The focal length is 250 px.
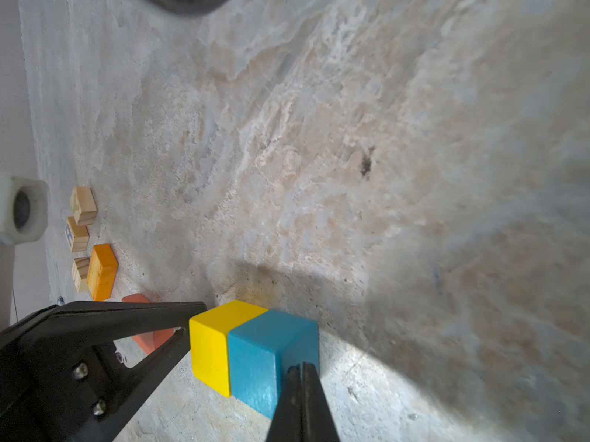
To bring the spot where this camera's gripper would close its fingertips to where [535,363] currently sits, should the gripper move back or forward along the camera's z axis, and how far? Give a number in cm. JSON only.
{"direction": "back", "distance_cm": 2.2}

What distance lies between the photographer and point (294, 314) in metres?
0.122

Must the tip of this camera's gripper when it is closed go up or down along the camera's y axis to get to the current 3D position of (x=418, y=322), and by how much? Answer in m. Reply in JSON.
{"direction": "up", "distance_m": 0.022}

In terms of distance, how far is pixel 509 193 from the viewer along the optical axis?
0.071m

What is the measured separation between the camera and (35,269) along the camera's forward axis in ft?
1.648

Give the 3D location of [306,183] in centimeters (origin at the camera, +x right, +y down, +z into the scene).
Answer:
(0.5, -1.5, 11.3)

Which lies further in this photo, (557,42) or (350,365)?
(350,365)

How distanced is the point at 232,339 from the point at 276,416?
4.6 centimetres

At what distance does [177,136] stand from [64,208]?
12.55 inches

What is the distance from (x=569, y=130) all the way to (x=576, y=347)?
0.054 meters

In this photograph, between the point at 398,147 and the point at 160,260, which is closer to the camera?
the point at 398,147

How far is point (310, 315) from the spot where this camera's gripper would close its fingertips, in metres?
0.030

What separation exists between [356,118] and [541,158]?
57 millimetres

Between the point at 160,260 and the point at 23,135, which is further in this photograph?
the point at 23,135

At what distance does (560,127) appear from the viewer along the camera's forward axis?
2.55 inches

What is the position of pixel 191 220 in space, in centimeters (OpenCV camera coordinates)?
(-7.1, 0.1, 17.2)

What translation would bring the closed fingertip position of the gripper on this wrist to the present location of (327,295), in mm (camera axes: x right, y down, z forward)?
(14, -25, 19)

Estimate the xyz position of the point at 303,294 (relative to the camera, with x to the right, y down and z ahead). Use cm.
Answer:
(0.4, 3.4, 11.8)

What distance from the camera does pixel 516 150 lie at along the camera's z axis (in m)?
0.070

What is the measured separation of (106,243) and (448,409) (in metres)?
0.327

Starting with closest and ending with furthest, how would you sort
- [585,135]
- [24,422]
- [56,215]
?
[585,135] → [24,422] → [56,215]

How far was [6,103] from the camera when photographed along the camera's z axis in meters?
0.459

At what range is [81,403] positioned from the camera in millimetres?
121

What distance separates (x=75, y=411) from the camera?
4.67 inches

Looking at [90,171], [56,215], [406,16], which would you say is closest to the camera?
[406,16]

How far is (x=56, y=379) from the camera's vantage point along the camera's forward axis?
0.377 feet

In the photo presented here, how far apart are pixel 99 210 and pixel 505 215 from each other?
0.344 meters
